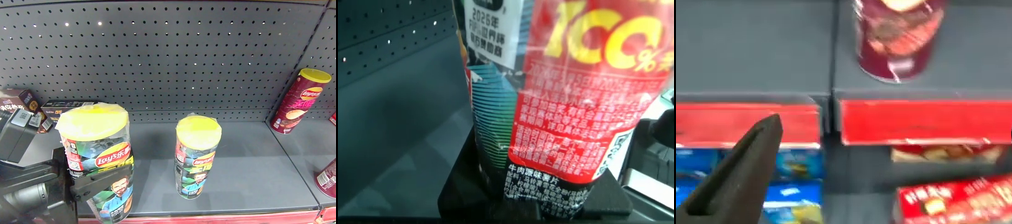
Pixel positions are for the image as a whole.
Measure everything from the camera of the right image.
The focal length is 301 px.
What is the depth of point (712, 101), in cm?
23.9
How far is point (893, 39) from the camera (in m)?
0.214
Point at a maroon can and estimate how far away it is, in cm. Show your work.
Location: (897, 20)
Edge pixels: (856, 26), (938, 26)
Size in the image = 938 - 856 = 82 px
True size ~ 6.0 cm
Depth = focal length * true size / size in the image = 301 * 6.0 / 82 = 22.0 cm
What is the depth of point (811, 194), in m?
0.449
